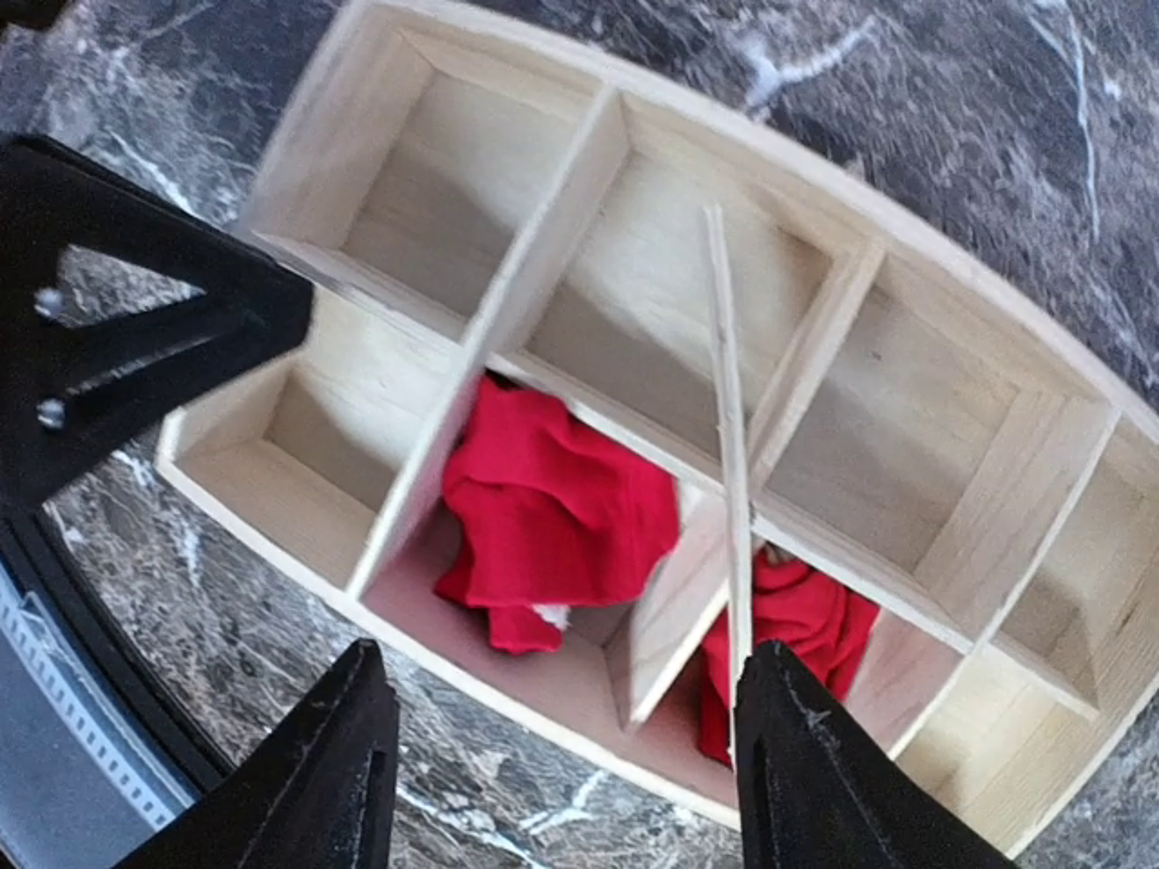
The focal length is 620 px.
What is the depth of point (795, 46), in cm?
16.2
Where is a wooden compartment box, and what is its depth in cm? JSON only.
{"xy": [497, 198], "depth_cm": 18.7}
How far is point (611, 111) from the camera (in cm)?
13.5
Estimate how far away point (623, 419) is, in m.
0.160
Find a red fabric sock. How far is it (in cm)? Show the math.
Location: (569, 520)
Edges: (445, 467), (637, 598)
Size in pixels = √((637 − 445)² + (598 − 467)²) = 232 px
Real size ≈ 6.9 cm
Depth = focal length × real size ÷ size in pixels = 620 × 6.9 ÷ 232 = 18.4 cm
